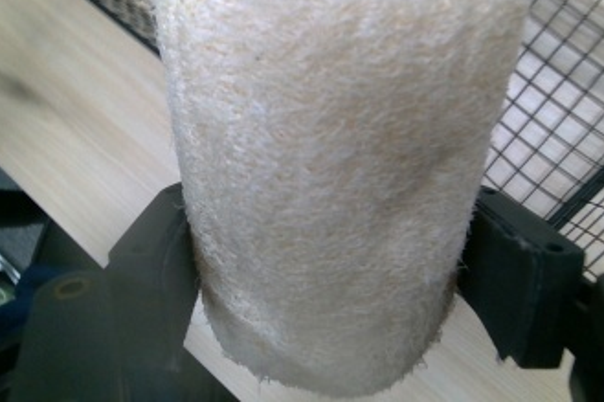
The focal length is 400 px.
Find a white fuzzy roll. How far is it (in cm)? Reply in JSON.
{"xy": [340, 74], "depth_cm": 5.1}
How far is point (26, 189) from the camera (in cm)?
35.5
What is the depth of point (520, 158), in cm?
21.9
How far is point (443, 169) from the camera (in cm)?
6.2
